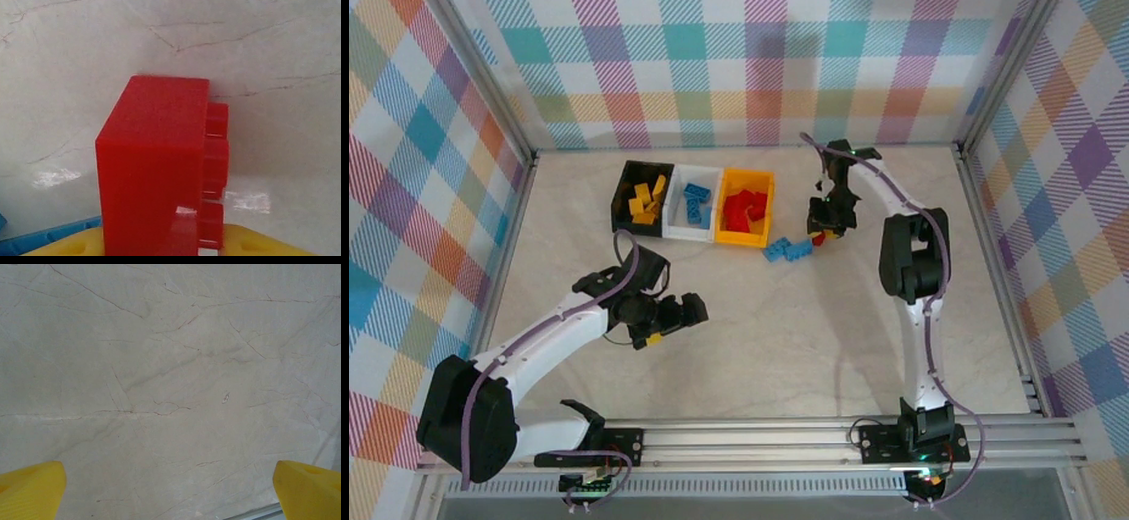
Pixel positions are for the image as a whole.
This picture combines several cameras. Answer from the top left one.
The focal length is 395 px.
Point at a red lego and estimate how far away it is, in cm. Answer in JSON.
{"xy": [152, 208], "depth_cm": 7.5}
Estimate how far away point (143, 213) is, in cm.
7.6
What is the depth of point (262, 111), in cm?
9.5
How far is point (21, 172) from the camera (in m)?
0.122
